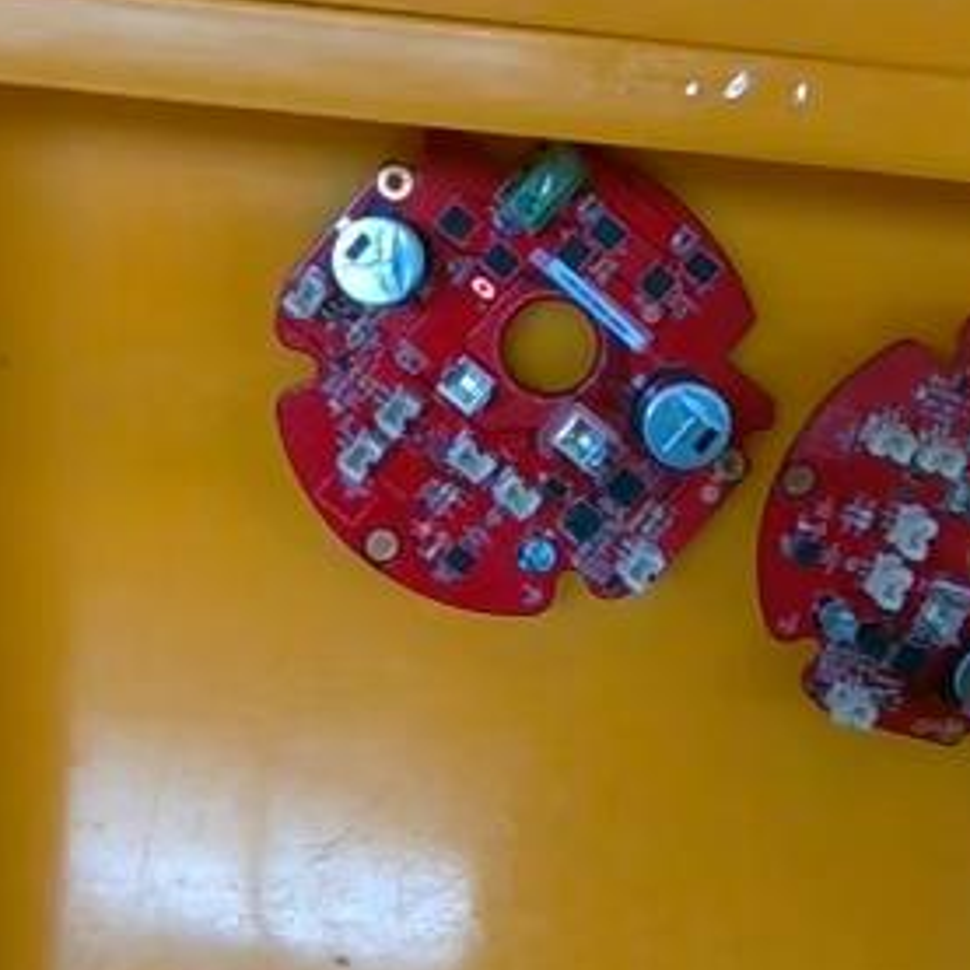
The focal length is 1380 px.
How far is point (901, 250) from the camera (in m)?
0.267
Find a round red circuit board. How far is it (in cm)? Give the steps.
Pixel: (407, 425)
Endpoints: (338, 223), (695, 532)
Size in the image = √((695 − 338)² + (532 − 223)²) = 472 px
True size ≈ 9.0 cm
Depth = focal length × true size / size in the image = 1380 × 9.0 / 472 = 26.3 cm
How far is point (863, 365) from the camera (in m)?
0.262
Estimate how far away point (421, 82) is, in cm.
19.4
